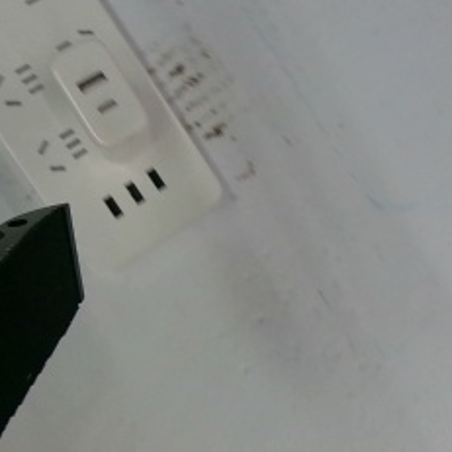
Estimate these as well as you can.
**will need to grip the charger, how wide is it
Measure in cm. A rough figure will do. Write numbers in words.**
three centimetres

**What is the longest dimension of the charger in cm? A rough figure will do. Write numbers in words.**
six centimetres

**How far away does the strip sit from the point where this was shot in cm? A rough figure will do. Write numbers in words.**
twenty-three centimetres

